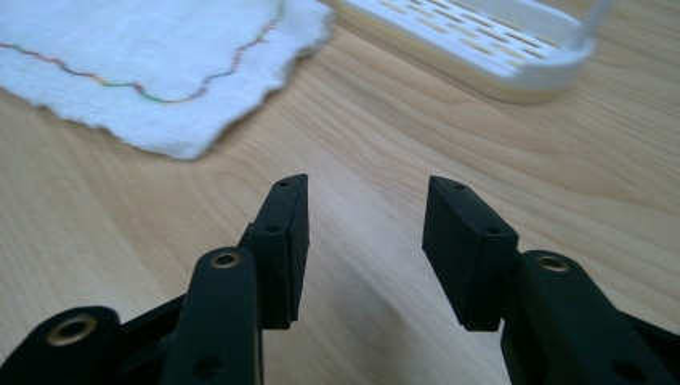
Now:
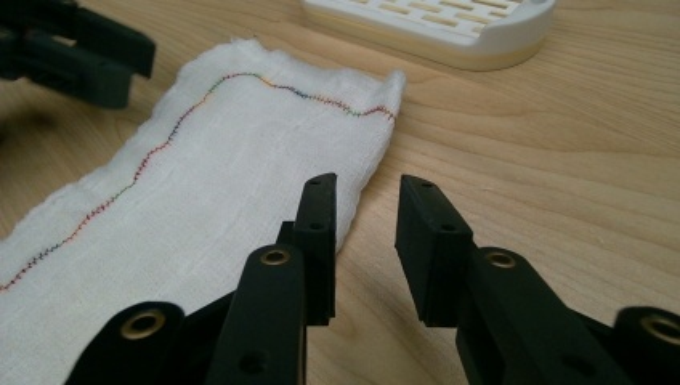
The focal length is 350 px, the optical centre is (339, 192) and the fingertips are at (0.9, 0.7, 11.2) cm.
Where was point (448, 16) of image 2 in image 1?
[483, 44]
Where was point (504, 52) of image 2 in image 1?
[535, 89]
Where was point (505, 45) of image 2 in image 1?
[538, 84]
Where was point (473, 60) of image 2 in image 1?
[506, 91]
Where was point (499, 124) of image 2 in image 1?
[526, 158]
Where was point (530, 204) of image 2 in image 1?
[553, 239]
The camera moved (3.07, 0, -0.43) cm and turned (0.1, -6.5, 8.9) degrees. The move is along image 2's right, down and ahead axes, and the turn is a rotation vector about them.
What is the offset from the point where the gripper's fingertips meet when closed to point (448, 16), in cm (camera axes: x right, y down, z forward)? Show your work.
Match in image 1: (483, 44)
Lens distortion: small
Without the rotation = (483, 44) rotated by (-0.1, 6.5, -8.9) degrees = (505, 12)
Shift in x = 505 − 448 = 57 px
Pixels from centre = 505 − 339 = 166 px
Depth = (focal length × move right − pixels from centre × move ahead) / shift = (350 × 3.07 − 166 × (-0.43)) / 57 = (1074.5 − (-71.38)) / 57 = 1145.88 / 57 = 20.1 cm
Right of the camera = (x − centre x) × depth / focal length = (448 − 339) × 20.1 / 350 = 6.3 cm
Down from the camera = (y − centre y) × depth / focal length = (16 − 192) × 20.1 / 350 = -10.1 cm
Offset = (right, down, depth) − fingertips = (6.3, -10.1, 20.1) − (0.9, 0.7, 11.2) = (5.4, -10.8, 8.9) cm
Is that point where the fingertips would close? no
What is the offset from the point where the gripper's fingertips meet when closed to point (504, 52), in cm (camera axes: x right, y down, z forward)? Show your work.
Match in image 1: (535, 89)
Lens distortion: small
Without the rotation = (535, 89) rotated by (-0.1, 6.5, -8.9) degrees = (570, 48)
Shift in x = 570 − 504 = 66 px
Pixels from centre = 570 − 339 = 231 px
Depth = (focal length × move right − pixels from centre × move ahead) / shift = (350 × 3.07 − 231 × (-0.43)) / 66 = (1074.5 − (-99.33)) / 66 = 1173.83 / 66 = 17.8 cm
Right of the camera = (x − centre x) × depth / focal length = (504 − 339) × 17.8 / 350 = 8.4 cm
Down from the camera = (y − centre y) × depth / focal length = (52 − 192) × 17.8 / 350 = -7.1 cm
Offset = (right, down, depth) − fingertips = (8.4, -7.1, 17.8) − (0.9, 0.7, 11.2) = (7.5, -7.8, 6.6) cm
Is that point where the fingertips would close? no
